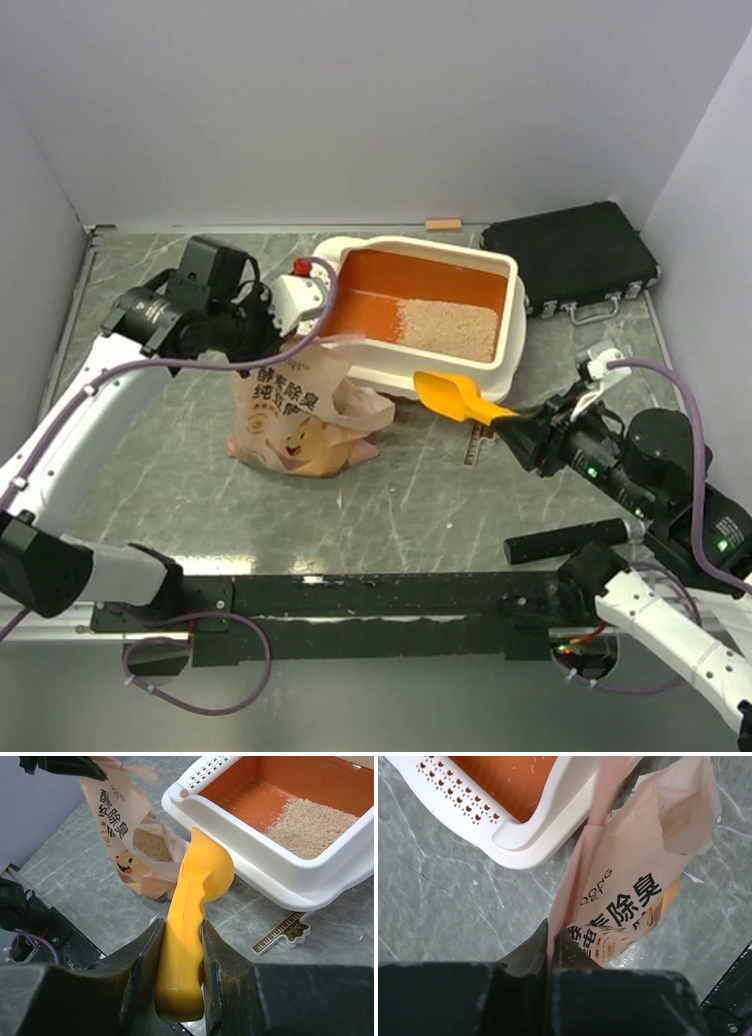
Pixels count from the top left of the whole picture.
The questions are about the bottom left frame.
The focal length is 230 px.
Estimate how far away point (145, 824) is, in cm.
35.0
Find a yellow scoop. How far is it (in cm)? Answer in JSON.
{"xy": [203, 873], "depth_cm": 18.2}
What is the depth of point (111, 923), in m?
0.52
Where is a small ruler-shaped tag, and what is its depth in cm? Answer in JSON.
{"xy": [280, 932], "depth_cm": 39.5}
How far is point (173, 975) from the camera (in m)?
0.11
